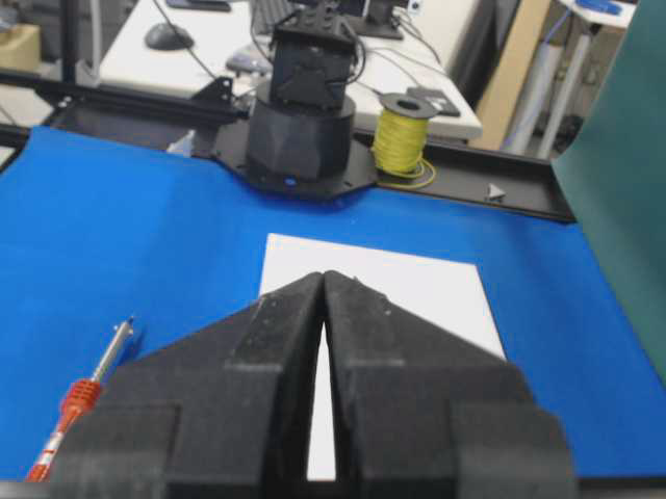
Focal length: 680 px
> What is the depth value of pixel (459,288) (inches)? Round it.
Approximately 26 in.
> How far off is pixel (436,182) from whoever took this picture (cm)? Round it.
Roughly 87 cm from the viewpoint.
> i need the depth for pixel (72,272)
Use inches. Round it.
The depth is 23 in.
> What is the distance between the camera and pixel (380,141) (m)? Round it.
The depth is 0.84 m.
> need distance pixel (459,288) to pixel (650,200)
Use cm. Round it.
20 cm or so.
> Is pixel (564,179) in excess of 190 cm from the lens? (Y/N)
N.
